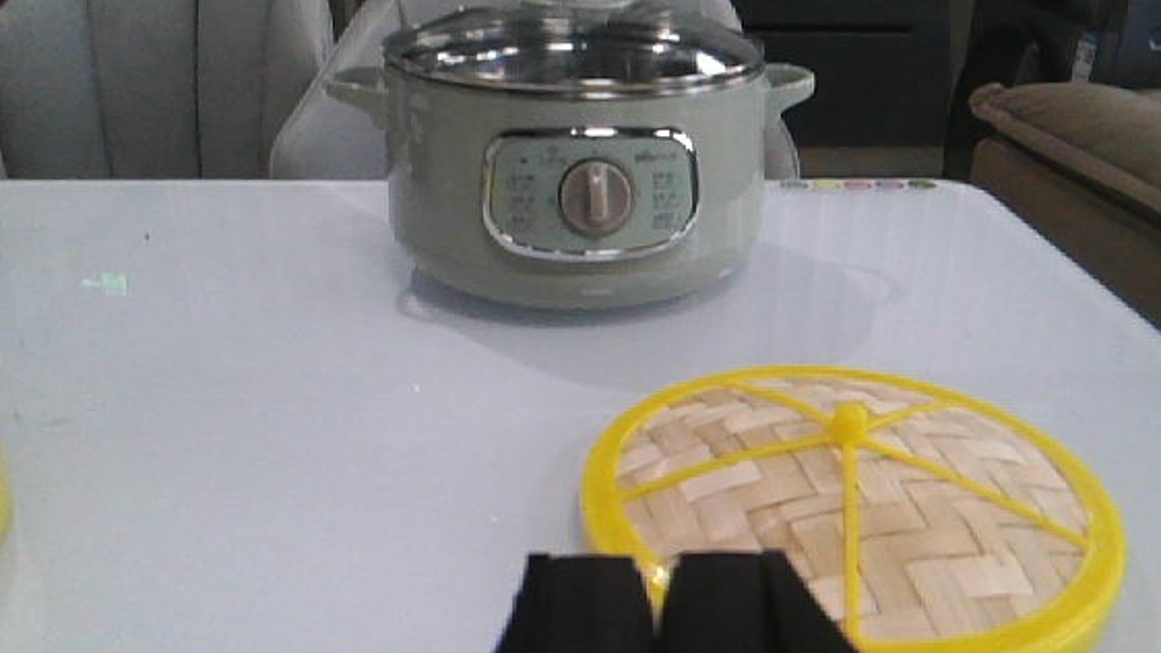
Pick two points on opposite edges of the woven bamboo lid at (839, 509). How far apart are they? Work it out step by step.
True size ≈ 21.3 cm
Edges: (619, 420), (1103, 616)
Size in the image = √((1103 - 619)² + (616 - 420)²) = 522 px
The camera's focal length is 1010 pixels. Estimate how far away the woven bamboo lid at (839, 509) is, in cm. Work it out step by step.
Distance = focal length × true size / size in the image = 1010 × 21.3 / 522 = 41.2 cm
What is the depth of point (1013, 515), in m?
0.396
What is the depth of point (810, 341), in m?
0.601
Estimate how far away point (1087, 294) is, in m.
0.681
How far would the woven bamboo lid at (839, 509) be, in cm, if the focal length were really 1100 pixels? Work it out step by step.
Distance = focal length × true size / size in the image = 1100 × 21.3 / 522 = 44.9 cm
